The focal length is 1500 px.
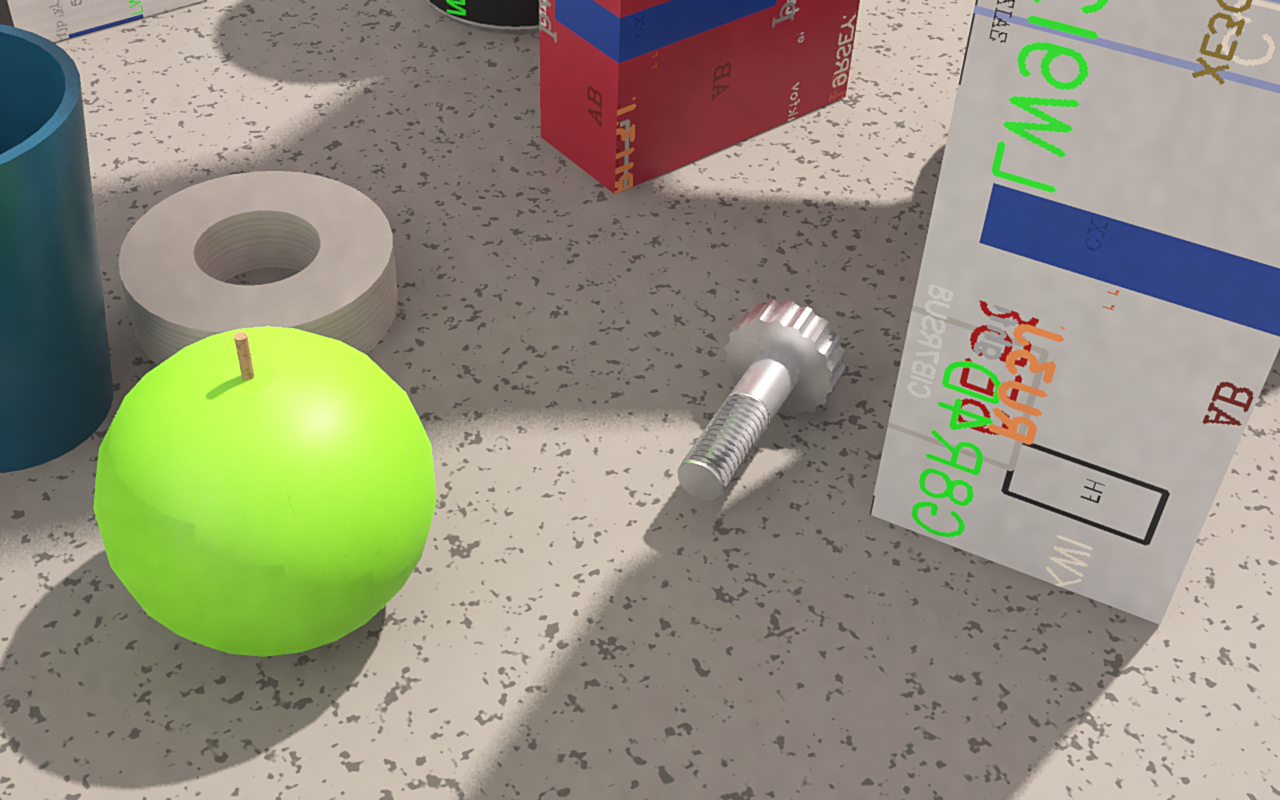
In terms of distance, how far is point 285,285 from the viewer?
1.232 feet

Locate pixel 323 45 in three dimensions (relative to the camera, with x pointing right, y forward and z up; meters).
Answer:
(-0.105, 0.499, 0.118)

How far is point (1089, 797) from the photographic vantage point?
297 millimetres

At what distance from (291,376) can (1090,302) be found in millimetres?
154

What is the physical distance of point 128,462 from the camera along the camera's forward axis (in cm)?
28.2

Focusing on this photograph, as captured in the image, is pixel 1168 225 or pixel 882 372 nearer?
pixel 1168 225

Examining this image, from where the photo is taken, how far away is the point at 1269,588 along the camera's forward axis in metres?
0.339

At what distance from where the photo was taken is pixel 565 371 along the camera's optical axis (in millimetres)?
384

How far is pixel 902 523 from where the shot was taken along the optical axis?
34.7cm

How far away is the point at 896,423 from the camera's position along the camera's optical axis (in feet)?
1.081

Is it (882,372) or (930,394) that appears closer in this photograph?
(930,394)

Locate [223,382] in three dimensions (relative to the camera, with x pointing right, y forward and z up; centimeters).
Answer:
(-7.9, 28.5, 0.3)

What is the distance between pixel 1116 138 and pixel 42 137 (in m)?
0.207

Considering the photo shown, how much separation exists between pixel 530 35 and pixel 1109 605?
0.282 meters

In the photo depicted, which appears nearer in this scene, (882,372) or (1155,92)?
(1155,92)

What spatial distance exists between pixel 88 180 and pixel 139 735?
4.72 inches

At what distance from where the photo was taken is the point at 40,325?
32.6 centimetres
